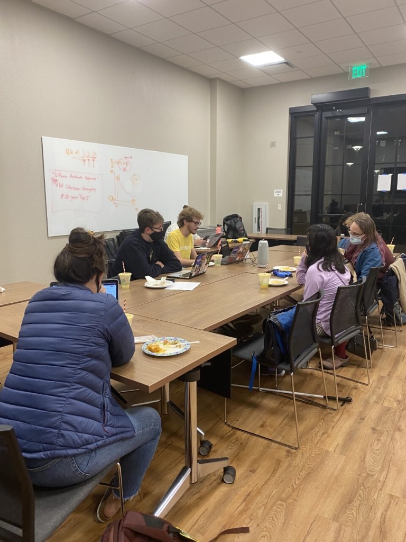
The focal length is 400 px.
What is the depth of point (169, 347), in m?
1.73
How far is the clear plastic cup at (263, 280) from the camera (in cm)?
293.6
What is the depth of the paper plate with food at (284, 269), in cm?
364.6
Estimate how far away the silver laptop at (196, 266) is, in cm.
334.8
